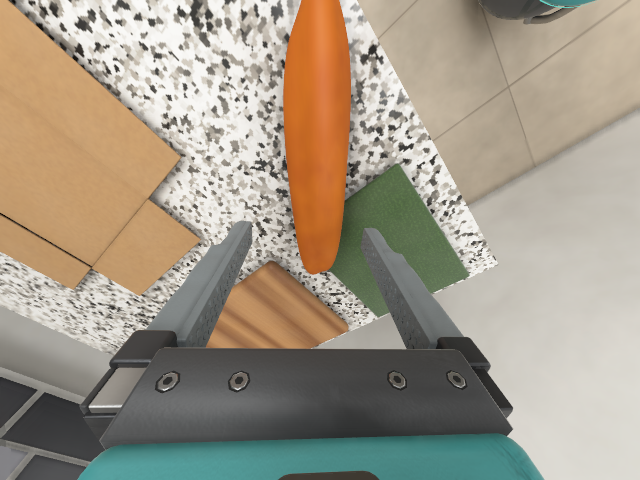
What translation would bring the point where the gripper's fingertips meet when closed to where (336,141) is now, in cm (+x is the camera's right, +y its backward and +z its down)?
(2.0, 1.2, -6.4)

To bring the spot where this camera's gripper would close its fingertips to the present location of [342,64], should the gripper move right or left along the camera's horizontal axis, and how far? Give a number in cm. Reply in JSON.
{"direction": "right", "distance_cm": 2.3}

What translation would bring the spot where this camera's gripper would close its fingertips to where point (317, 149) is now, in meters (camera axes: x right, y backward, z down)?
(0.007, 0.012, -0.058)

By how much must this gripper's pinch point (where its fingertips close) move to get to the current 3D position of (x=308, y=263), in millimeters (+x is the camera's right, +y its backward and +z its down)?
(-2, -47, 26)

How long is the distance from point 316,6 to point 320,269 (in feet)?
0.608

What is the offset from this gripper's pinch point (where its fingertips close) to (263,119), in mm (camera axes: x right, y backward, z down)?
(-37, -15, -93)

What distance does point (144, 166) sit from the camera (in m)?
0.200

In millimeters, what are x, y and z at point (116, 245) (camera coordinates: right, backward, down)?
(-223, -249, 6)

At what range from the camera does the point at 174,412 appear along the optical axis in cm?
4.5

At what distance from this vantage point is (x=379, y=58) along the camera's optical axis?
0.159 meters

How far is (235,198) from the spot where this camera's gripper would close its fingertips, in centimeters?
9.8

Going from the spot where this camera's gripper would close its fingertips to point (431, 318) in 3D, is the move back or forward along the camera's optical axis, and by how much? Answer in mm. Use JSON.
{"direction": "back", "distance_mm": 80}

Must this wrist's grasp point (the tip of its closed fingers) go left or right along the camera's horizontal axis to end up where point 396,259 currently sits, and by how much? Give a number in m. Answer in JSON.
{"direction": "right", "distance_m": 0.052}

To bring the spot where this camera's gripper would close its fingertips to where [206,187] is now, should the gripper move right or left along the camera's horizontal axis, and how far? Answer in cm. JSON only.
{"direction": "left", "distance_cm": 9.9}

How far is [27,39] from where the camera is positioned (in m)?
0.155

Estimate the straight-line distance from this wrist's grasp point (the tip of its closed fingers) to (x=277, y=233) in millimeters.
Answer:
82

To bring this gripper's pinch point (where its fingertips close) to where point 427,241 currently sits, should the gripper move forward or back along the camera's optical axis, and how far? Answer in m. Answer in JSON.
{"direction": "forward", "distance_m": 0.062}

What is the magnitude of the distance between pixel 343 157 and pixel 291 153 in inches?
1.53

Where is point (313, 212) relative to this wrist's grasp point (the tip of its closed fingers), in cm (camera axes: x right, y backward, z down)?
(0.3, -1.3, -1.8)

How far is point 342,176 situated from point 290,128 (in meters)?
0.051
